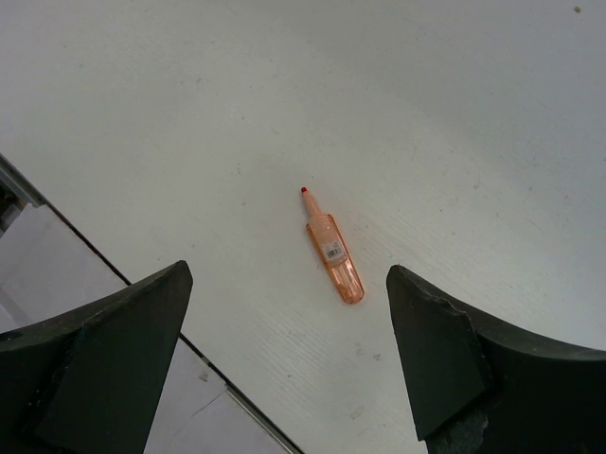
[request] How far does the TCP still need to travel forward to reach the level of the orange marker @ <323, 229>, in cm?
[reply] 13.6 centimeters
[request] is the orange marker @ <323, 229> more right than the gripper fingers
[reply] Yes
